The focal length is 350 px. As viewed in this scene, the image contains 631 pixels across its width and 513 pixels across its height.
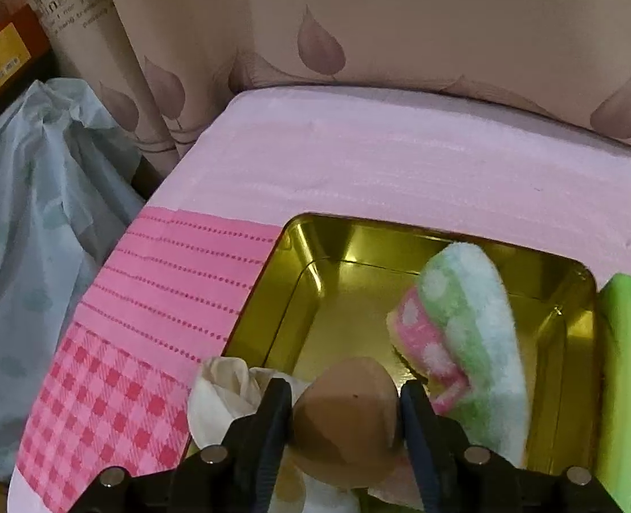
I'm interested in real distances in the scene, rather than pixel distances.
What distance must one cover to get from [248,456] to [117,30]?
1.544ft

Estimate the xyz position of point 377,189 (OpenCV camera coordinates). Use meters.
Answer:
(0.048, -0.052, 0.266)

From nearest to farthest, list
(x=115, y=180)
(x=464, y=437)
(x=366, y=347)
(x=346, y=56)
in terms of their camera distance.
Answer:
1. (x=464, y=437)
2. (x=366, y=347)
3. (x=346, y=56)
4. (x=115, y=180)

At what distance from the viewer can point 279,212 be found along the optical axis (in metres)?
0.28

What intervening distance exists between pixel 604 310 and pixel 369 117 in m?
0.27

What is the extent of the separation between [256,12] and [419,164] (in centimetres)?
25.8

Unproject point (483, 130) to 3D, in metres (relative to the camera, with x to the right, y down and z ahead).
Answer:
(0.150, -0.119, 0.281)

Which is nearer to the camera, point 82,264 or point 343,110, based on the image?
point 343,110

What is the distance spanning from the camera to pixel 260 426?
85 mm

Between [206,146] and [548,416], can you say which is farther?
[206,146]

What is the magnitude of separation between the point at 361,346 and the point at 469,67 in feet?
0.88

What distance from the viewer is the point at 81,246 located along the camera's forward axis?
0.56m

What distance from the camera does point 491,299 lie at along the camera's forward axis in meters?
0.13

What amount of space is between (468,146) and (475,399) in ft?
0.75

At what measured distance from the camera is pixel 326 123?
33.1 cm

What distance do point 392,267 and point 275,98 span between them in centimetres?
28.0

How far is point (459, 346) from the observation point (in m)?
0.14

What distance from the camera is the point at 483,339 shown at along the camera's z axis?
0.13 m

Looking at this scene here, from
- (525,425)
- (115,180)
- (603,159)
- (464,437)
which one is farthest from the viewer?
(115,180)

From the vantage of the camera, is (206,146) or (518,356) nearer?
(518,356)

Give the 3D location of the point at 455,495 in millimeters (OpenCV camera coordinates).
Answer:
(29, 50, 57)

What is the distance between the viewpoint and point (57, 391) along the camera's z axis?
22.5 cm

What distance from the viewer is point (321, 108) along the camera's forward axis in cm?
35.0
